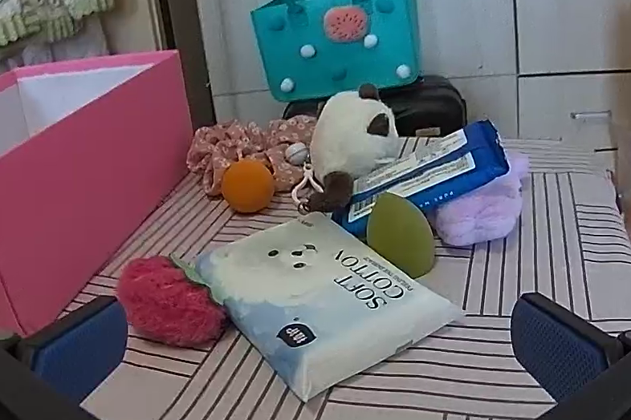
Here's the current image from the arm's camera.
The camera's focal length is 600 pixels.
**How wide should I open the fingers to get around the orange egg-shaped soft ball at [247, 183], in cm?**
3.9cm

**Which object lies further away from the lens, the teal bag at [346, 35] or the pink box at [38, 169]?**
The teal bag

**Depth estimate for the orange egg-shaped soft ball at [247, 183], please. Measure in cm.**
44.1cm

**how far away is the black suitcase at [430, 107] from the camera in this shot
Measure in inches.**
43.2in

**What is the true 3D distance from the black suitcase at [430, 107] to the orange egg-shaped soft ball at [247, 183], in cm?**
71.9cm

